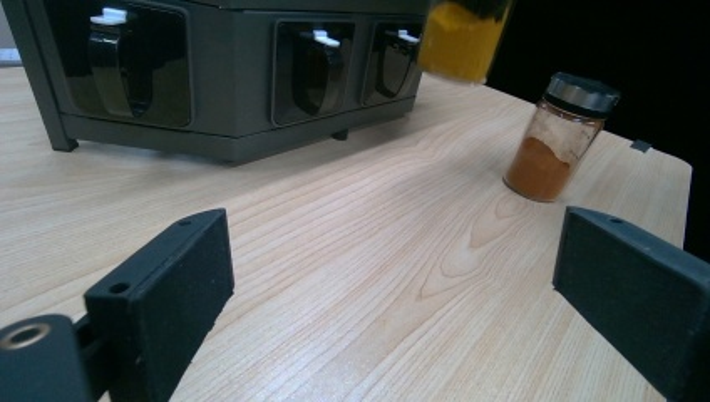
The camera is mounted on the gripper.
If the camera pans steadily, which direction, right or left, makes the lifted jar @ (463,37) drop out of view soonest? left
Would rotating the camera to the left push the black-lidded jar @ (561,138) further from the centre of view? yes
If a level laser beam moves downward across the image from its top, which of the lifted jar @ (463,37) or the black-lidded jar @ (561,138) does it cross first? the lifted jar
